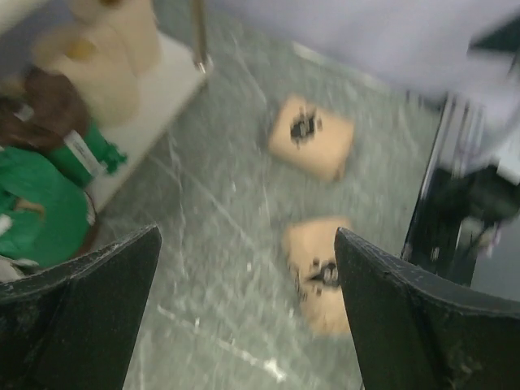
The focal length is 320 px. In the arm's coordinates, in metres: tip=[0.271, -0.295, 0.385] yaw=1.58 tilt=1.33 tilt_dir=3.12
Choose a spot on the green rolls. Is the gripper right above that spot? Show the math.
Green rolls: pixel (36, 207)
Going straight down, the gripper lands at: (234, 316)
Gap right in the picture ≈ -0.211 m
Gap up in the picture ≈ 0.080 m
Picture right, in the arm's axes = (cos(yaw), sin(yaw)) = (cos(1.58), sin(1.58)) = (-0.009, 1.000)
Picture up, in the arm's axes = (-sin(yaw), cos(yaw)) = (-1.000, -0.009)
Move = gap right · picture right + gap up · picture up = -0.211 · (-0.009, 1.000) + 0.080 · (-1.000, -0.009) = (-0.078, -0.212) m
Target = tip + move = (0.271, -0.295) + (-0.078, -0.212) = (0.193, -0.507) m
Distance to move = √((-0.078)² + (-0.212)²) = 0.226 m
Lined up (within 0.02 m)? 0.226 ≥ 0.02, so no
